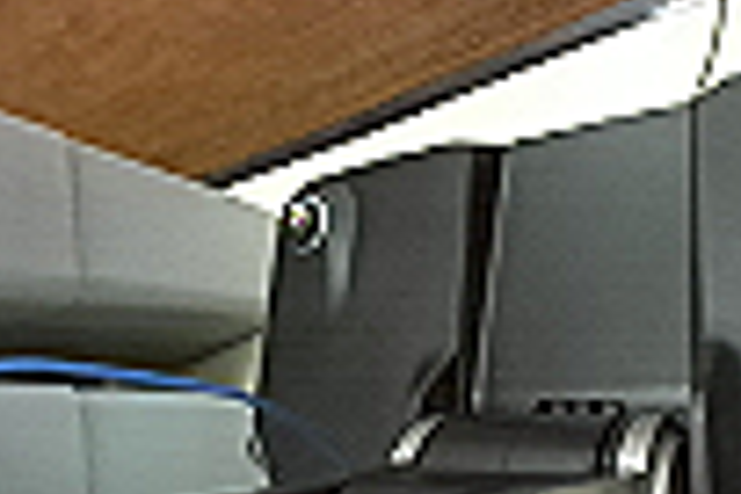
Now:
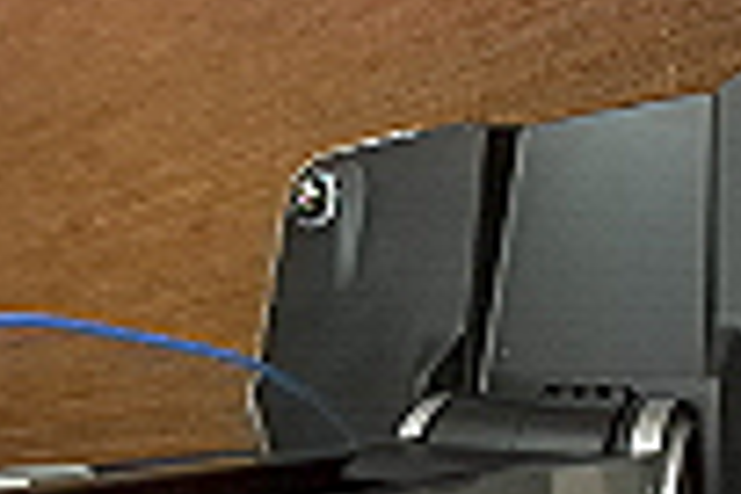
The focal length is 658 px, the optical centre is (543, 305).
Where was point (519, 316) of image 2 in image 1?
[509, 333]
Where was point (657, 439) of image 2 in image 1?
[642, 458]
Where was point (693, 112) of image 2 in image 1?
[672, 126]
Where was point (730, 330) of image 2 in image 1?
[715, 343]
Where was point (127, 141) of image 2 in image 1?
hidden
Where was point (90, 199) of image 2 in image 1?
hidden
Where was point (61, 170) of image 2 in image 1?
hidden
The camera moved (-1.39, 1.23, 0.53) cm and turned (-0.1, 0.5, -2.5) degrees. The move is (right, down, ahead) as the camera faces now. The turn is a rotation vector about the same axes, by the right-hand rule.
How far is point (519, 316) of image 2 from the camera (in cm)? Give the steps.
Match in image 1: (509, 333)
Lens distortion: small
With the camera's turn undone = (509, 333) rotated by (0.1, -0.5, 2.5) degrees = (502, 330)
Shift in x = 502 - 519 = -17 px
Pixels from centre = 502 - 543 = -41 px
Depth = (focal length * move right - pixels from centre * move ahead) / shift = (658 * (-1.39) - (-41) * 0.53) / (-17) = (-914.62 - (-21.73)) / (-17) = -892.89 / (-17) = 52.5 cm
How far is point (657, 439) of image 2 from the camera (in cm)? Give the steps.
Match in image 1: (642, 458)
Lens distortion: small
With the camera's turn undone = (642, 458) rotated by (0.1, -0.5, 2.5) degrees = (629, 461)
Shift in x = 629 - 657 = -28 px
Pixels from centre = 629 - 543 = 86 px
Depth = (focal length * move right - pixels from centre * move ahead) / shift = (658 * (-1.39) - 86 * 0.53) / (-28) = (-914.62 - 45.58) / (-28) = -960.2 / (-28) = 34.3 cm
